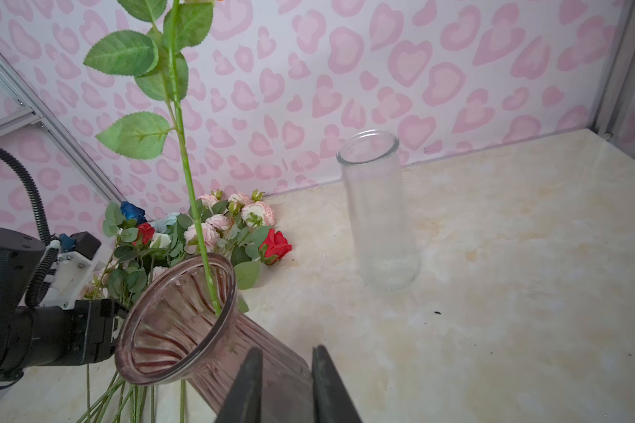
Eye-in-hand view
Would nudging the vase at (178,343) a little to the left in the camera's view make the gap between the vase and the gripper larger or smaller? -> larger
Laying a cloth over one half of the frame, left or right, which half leaves the vase uncovered? -> right
